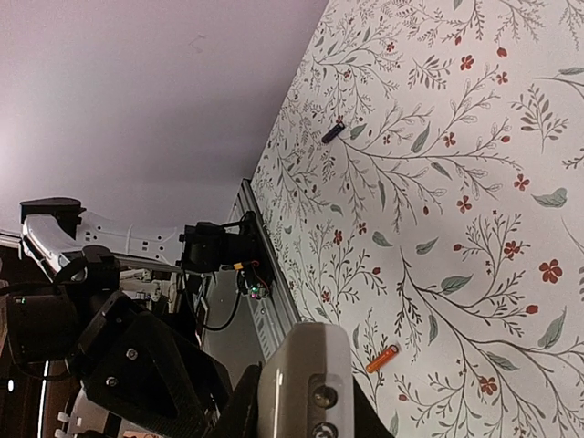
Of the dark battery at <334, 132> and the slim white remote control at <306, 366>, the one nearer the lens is the slim white remote control.
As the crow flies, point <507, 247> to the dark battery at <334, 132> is 28.3 centimeters.
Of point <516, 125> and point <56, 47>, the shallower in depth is point <516, 125>.
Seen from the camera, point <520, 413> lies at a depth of 14.8 centimeters.
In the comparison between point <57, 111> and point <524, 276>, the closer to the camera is point <524, 276>.
